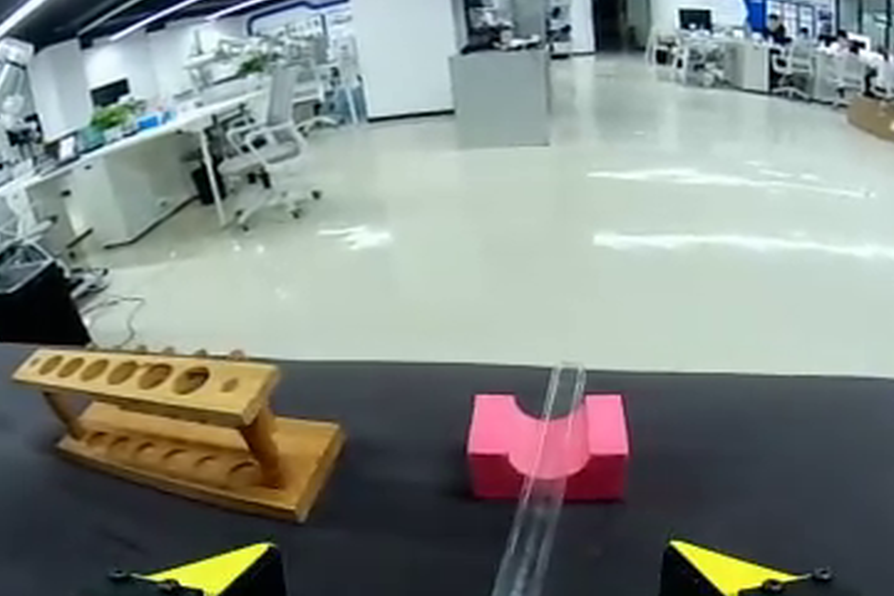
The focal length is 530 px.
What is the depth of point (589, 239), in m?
2.34
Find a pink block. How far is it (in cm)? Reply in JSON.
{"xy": [505, 435], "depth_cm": 26.1}
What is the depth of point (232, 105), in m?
2.95
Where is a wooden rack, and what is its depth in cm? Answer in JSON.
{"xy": [152, 428], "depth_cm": 31.4}
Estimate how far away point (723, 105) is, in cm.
451.1
